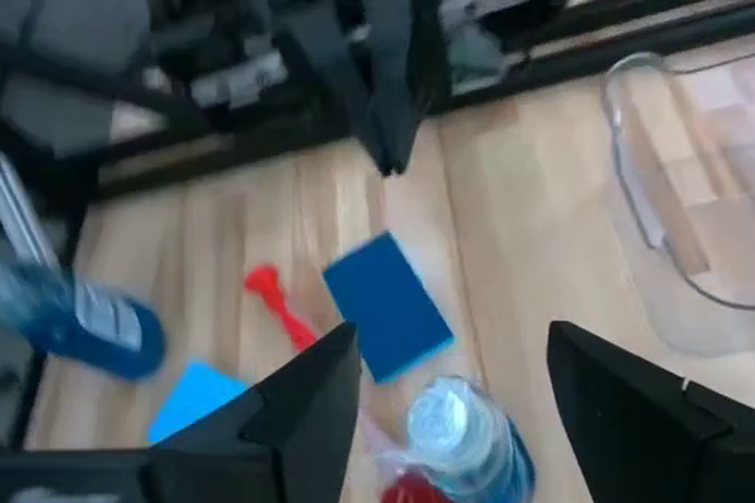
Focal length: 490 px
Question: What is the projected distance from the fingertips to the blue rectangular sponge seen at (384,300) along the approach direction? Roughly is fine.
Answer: Roughly 9 in ahead of the tips.

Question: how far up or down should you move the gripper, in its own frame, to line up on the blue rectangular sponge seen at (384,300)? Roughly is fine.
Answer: Shift 4 in down.

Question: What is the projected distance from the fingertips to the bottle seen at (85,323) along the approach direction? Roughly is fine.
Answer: Roughly 8 in ahead of the tips.

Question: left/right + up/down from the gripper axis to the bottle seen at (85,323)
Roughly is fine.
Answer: It's 9 in left and 4 in down.

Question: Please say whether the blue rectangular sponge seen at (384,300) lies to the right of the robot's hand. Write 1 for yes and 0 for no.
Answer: 0

